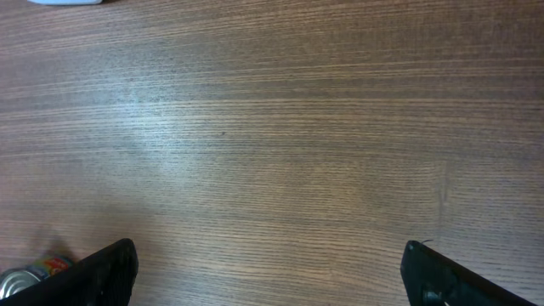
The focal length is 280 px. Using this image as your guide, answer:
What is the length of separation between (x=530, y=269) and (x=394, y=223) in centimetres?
9.2

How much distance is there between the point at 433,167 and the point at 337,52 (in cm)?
11.0

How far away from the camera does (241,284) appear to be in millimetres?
235

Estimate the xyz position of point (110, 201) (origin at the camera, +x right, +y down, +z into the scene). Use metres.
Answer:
(-0.149, 0.047, 0.258)

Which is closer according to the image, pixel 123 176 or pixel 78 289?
pixel 78 289

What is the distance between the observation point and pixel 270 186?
8.84 inches

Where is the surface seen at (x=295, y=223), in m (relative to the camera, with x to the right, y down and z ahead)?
(0.021, 0.058, 0.222)

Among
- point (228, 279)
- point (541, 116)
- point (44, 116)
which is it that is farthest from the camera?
point (44, 116)

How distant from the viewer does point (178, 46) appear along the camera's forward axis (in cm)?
23.5

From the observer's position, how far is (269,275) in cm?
22.9

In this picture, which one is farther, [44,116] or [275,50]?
[44,116]

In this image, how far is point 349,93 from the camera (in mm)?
208

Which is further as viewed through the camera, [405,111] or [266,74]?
[266,74]

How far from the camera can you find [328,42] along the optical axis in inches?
8.23

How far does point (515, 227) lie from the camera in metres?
0.190

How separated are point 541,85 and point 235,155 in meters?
0.220

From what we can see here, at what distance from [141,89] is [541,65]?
0.301m

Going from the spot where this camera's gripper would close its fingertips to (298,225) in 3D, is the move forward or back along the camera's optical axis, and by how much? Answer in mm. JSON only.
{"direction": "forward", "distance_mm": 127}

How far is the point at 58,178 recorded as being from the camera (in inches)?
10.62

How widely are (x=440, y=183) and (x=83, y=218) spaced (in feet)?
1.033

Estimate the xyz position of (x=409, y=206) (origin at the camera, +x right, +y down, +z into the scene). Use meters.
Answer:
(0.104, 0.041, 0.203)

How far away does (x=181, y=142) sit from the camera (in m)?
0.239

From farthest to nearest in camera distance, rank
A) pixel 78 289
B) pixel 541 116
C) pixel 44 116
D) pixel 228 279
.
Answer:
pixel 44 116 > pixel 228 279 > pixel 541 116 > pixel 78 289

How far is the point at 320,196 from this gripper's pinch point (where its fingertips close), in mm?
128

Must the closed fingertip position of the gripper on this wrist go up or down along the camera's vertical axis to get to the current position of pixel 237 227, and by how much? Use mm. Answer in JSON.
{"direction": "down", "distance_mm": 29}

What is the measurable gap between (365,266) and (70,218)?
278mm

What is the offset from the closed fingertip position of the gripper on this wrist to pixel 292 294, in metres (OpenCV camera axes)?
(0.020, 0.082, 0.131)
